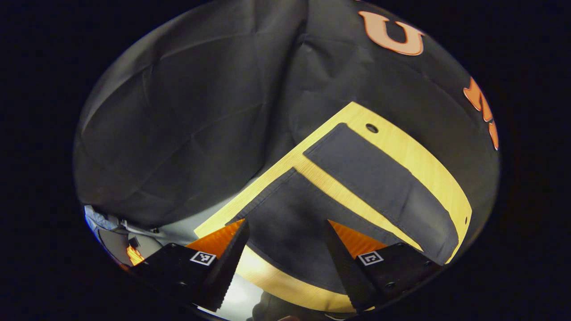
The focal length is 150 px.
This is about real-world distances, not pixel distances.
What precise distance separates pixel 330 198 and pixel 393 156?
0.241 meters

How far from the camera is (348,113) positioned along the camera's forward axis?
0.411 m

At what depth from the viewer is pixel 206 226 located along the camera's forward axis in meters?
0.219

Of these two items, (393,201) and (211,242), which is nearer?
(211,242)

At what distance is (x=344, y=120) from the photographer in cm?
39.0

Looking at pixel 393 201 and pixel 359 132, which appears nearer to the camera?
pixel 393 201

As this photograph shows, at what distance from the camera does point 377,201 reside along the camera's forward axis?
0.820 feet

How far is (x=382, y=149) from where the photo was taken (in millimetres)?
325

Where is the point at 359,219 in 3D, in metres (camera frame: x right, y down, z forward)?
(0.148, 0.124, 0.233)

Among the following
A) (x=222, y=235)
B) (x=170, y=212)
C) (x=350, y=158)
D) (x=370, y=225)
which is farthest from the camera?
(x=170, y=212)

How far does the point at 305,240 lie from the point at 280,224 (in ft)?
0.185

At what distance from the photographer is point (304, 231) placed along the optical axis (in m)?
0.226

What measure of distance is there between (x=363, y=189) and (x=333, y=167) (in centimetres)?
8.7

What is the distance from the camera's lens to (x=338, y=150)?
32.4cm

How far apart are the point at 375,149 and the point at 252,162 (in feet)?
2.058

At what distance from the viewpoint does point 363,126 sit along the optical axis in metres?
0.376

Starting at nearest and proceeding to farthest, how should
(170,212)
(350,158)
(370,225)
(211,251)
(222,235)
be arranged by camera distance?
1. (211,251)
2. (222,235)
3. (370,225)
4. (350,158)
5. (170,212)

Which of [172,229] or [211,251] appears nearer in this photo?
[211,251]

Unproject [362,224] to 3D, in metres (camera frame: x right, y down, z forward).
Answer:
(0.153, 0.136, 0.226)

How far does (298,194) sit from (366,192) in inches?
5.87

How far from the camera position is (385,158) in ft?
1.008

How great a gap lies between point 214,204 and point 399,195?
1027 millimetres

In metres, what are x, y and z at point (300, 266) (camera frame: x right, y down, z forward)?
(0.029, 0.204, 0.186)
